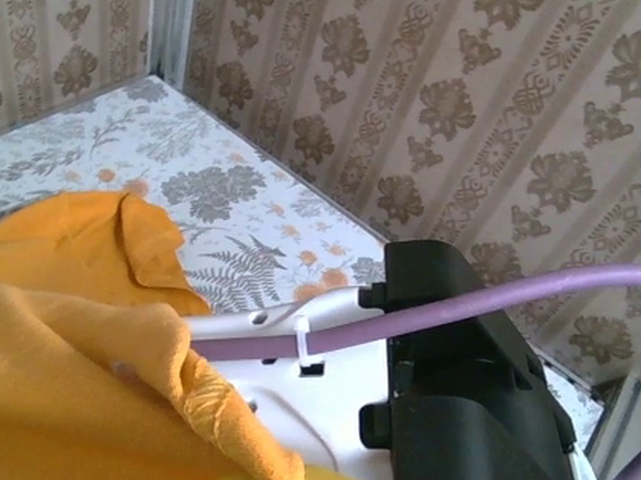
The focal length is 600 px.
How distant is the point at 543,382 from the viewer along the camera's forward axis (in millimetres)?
249

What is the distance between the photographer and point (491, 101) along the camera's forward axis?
632 mm

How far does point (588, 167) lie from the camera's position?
606 mm

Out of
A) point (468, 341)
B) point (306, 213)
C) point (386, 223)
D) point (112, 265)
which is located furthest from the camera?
point (386, 223)

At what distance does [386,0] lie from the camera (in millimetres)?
649

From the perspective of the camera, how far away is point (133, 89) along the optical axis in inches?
31.37

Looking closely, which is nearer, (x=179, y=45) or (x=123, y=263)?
(x=123, y=263)

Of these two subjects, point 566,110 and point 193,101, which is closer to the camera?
point 566,110

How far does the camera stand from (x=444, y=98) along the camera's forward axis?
2.169 feet

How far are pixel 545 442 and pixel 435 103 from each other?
50.7 cm

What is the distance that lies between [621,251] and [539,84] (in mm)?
188

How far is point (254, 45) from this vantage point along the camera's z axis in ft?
2.55

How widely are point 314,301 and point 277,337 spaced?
0.064 feet

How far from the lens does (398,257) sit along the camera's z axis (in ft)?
0.67

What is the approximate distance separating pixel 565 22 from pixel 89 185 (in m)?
0.51

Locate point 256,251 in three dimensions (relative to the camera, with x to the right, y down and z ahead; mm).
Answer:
(-72, 13, 660)

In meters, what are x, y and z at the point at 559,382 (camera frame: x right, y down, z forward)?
(0.255, 0.154, 0.651)

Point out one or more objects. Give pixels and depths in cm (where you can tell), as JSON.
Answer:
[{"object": "purple cable", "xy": [546, 285]}, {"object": "floral-patterned tabletop", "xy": [222, 190], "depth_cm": 71.2}, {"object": "black plastic housing", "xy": [475, 427], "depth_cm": 15.8}, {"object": "damask-papered walls", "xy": [467, 75], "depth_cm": 63.5}]
